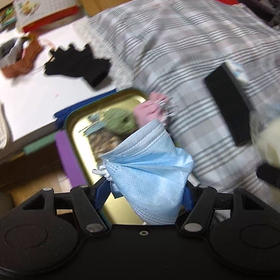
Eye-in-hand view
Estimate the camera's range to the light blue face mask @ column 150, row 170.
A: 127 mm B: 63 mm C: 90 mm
A
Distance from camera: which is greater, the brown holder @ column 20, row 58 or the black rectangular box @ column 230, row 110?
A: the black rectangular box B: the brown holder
B
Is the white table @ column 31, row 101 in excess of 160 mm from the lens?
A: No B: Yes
B
